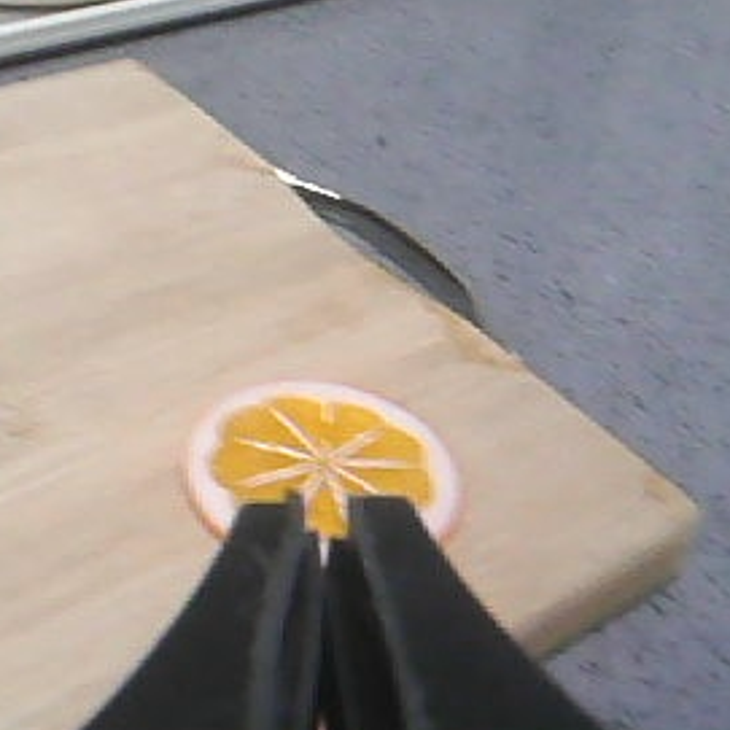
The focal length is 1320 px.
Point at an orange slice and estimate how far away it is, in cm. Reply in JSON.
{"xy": [329, 445], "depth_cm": 28.8}
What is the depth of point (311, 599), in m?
0.113
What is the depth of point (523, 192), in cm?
42.3
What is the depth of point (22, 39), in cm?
45.5
